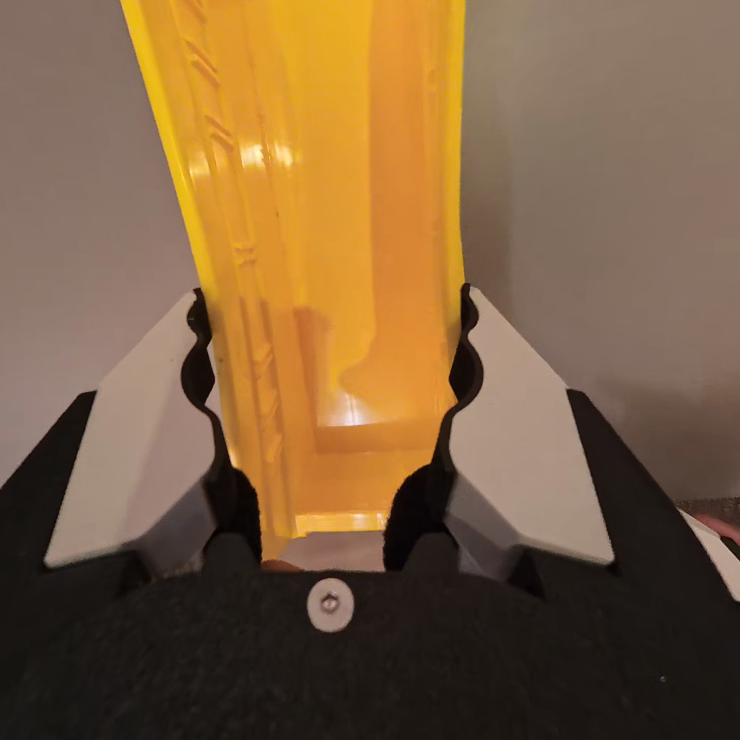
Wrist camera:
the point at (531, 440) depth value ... 3.2 inches.
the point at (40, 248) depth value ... 13.8 inches.
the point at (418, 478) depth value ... 7.8 inches.
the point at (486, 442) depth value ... 3.2 inches.
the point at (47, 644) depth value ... 2.0 inches.
